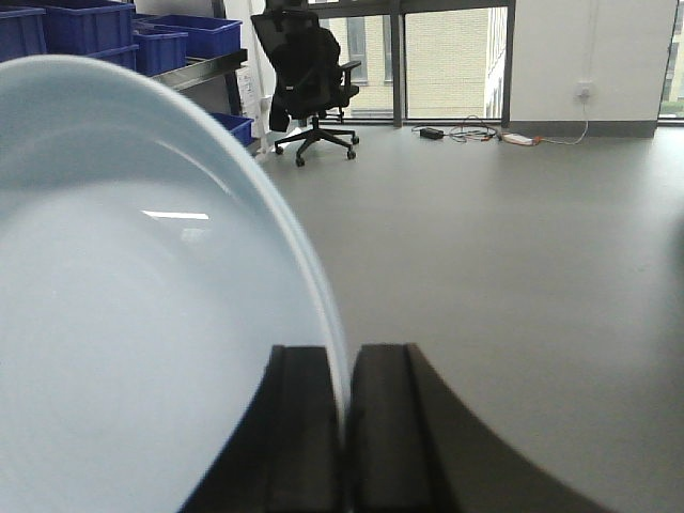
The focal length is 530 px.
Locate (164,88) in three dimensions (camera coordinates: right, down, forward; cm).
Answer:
(-4.4, -3.7, 13.3)

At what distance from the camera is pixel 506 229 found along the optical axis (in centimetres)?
240.4

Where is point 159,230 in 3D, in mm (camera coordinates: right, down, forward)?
(-53, -2, 155)

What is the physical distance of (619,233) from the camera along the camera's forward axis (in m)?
2.271

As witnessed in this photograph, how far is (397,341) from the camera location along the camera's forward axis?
1680 millimetres

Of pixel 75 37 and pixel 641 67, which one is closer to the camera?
pixel 75 37

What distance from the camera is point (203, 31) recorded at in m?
2.767

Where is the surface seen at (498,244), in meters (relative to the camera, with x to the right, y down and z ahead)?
(0.677, 0.027, 2.273)

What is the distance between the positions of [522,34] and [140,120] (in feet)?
12.613

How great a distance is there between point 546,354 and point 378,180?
5.602ft

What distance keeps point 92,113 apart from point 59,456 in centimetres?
10.1

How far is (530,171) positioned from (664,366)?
169.9 cm

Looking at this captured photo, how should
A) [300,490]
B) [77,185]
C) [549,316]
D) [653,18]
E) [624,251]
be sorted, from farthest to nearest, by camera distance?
[653,18]
[624,251]
[549,316]
[77,185]
[300,490]

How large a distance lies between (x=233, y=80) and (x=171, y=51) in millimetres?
905

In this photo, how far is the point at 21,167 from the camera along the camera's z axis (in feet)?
0.512

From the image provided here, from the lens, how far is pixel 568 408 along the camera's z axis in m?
1.400

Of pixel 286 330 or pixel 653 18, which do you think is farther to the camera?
pixel 653 18

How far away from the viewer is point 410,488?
0.076 metres

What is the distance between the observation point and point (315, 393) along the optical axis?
0.093m

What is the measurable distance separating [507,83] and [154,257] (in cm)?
390.0

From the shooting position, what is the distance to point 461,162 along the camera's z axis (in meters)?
3.264

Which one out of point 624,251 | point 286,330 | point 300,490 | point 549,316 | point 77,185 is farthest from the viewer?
point 624,251

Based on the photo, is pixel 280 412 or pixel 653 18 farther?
pixel 653 18
